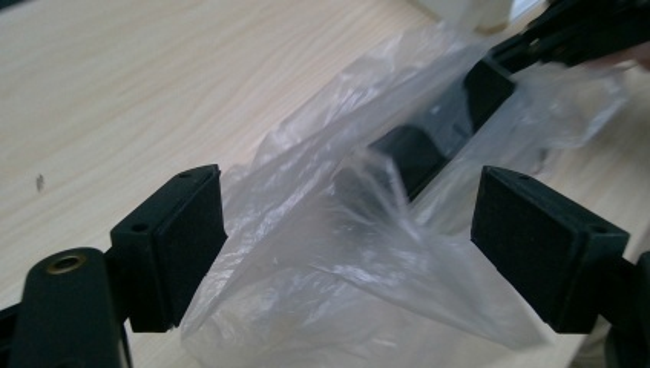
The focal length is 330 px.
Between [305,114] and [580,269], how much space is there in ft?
0.90

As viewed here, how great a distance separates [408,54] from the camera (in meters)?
0.36

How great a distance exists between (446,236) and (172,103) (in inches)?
10.76

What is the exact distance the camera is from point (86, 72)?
31.9 centimetres

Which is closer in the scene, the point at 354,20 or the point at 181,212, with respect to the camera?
the point at 181,212

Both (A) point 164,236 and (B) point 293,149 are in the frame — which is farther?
(B) point 293,149

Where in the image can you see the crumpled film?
(345, 253)

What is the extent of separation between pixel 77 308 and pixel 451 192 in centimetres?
27.8

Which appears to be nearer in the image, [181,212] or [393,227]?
[181,212]

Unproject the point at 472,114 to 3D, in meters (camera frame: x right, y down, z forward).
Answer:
(0.125, -0.060, 0.281)

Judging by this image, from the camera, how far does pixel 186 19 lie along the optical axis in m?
0.36

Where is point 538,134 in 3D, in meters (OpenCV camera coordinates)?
(0.209, -0.049, 0.323)

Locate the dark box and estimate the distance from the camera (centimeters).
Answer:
[422,149], 25.9 centimeters

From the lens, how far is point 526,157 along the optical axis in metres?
0.31

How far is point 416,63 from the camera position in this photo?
0.36 meters

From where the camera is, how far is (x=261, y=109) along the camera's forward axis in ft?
1.04

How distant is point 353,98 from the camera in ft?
1.09

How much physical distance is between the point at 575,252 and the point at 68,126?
1.193 ft

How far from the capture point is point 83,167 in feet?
0.91
